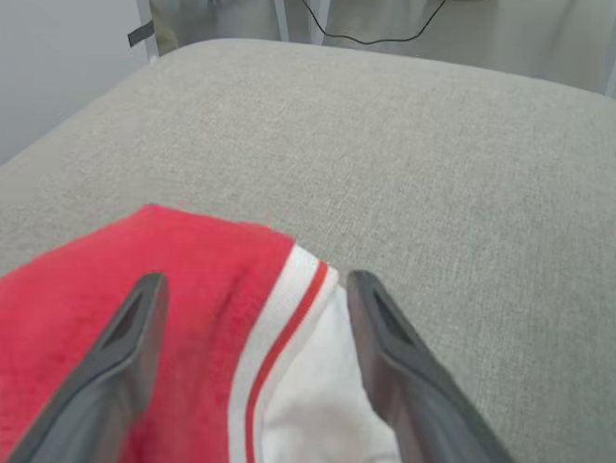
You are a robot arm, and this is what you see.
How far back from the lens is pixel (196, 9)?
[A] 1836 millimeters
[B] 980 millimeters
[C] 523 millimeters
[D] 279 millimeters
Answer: [A] 1836 millimeters
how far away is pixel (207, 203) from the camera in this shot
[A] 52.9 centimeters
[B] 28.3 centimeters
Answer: [B] 28.3 centimeters
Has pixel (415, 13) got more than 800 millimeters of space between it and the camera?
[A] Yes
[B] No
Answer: [A] Yes
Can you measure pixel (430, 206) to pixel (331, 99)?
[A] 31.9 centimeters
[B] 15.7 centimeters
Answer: [B] 15.7 centimeters
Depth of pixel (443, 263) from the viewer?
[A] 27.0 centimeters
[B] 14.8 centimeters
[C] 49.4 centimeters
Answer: [A] 27.0 centimeters
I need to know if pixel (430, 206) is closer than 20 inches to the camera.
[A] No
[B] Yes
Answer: [B] Yes
